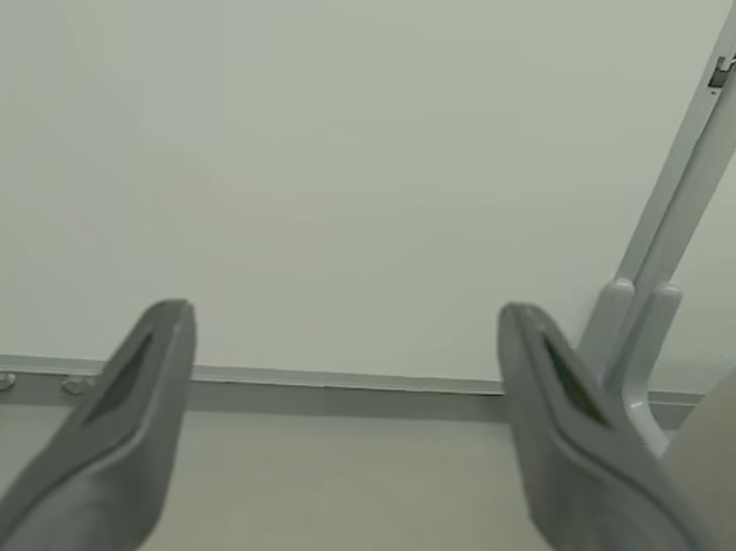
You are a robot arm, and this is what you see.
Operator: How far away does the point at (120,275) sit from the point where this was shot (cm)?
Robot: 70.9 cm
Operator: Tell me the distance from the camera to the point at (245,237). I need it in cm.
Robot: 72.2 cm
Operator: I'd like to know the distance between the point at (678,287) and the point at (718,349). I need it in cm.
Robot: 13.2 cm
Operator: quick q: the point at (718,349) under 50 cm from the cam?
Robot: no
Operator: How far does the camera sit from the point at (507,13) (cm)?
Robot: 67.9 cm
Operator: Depth reading at the point at (693,355) (cm)?
Robot: 94.8 cm
